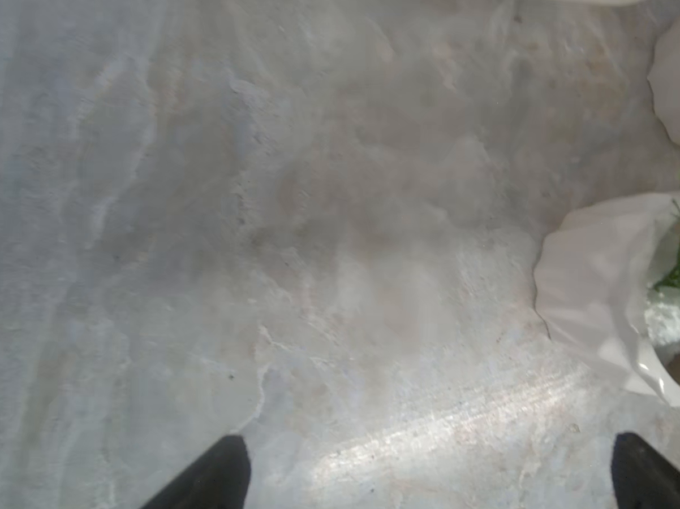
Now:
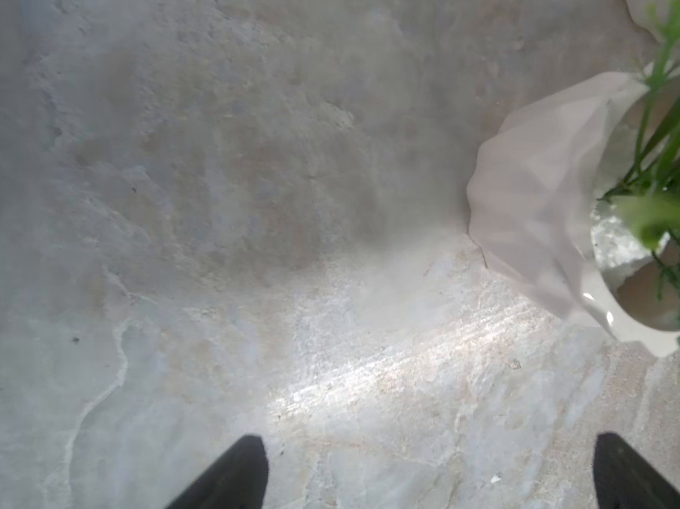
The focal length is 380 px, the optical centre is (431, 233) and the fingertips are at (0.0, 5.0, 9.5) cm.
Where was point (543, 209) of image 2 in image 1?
[604, 295]
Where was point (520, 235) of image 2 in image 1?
[583, 313]
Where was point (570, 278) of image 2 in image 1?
[628, 351]
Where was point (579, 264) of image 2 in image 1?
[636, 340]
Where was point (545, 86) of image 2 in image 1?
[598, 191]
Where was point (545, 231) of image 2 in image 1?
[606, 312]
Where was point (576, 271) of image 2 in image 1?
[633, 345]
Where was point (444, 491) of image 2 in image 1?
out of view
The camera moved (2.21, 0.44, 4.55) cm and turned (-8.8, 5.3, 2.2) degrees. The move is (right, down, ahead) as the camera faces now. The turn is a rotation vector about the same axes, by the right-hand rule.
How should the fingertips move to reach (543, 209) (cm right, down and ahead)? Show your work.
Same point in image 1: (604, 295)
Lens distortion: small, but non-square pixels can throw off triangulation
Estimated depth ≈ 12.2 cm
Right of the camera = (x - centre x) · depth / focal length = (543 - 431) · 12.2 / 380 = 3.6 cm
Down from the camera = (y - centre y) · depth / focal length = (209 - 233) · 12.2 / 380 = -0.8 cm
Offset = (right, down, depth) - fingertips = (3.6, -0.8, 12.2) - (0.0, 5.0, 9.5) = (3.6, -5.8, 2.7) cm
Between the fingers? no
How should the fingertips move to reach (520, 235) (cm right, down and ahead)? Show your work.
Same point in image 1: (583, 313)
Lens distortion: small
With the camera's turn undone = (583, 313) rotated by (8.8, -5.3, -2.2) degrees = (543, 247)
Disparity in x = 543 - 520 = 23 px
Pixels from centre = 543 - 431 = 112 px
Depth = (focal length · move right - pixels from centre · move ahead) / disparity = (380 · 2.21 - 112 · 4.55) / 23 = (839.8 - 509.6) / 23 = 330.2 / 23 = 14.4 cm
Right of the camera = (x - centre x) · depth / focal length = (520 - 431) · 14.4 / 380 = 3.4 cm
Down from the camera = (y - centre y) · depth / focal length = (235 - 233) · 14.4 / 380 = 0.1 cm
Offset = (right, down, depth) - fingertips = (3.4, 0.1, 14.4) - (0.0, 5.0, 9.5) = (3.4, -4.9, 4.9) cm
Between the fingers? no
